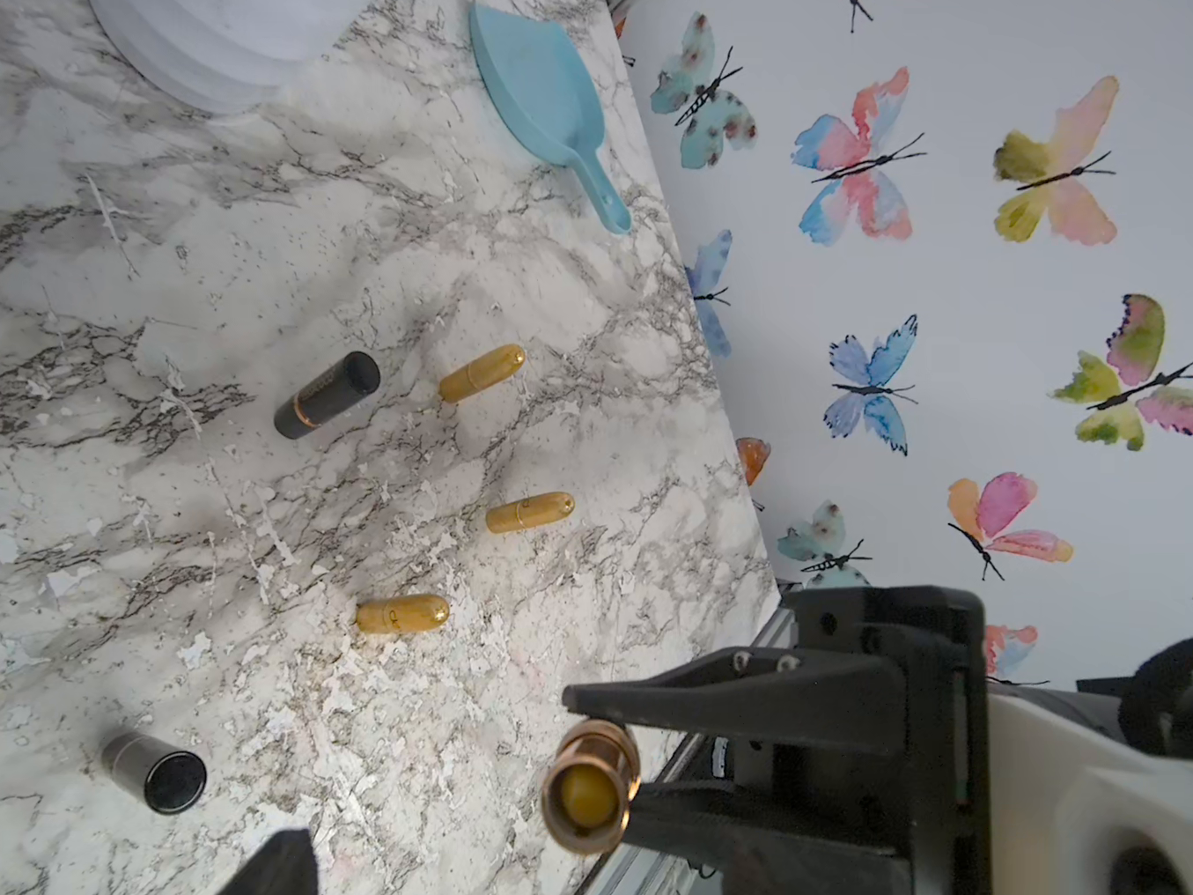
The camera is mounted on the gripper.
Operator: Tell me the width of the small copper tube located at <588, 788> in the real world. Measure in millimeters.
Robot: about 19 millimeters
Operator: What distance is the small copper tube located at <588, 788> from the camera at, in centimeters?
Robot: about 13 centimeters
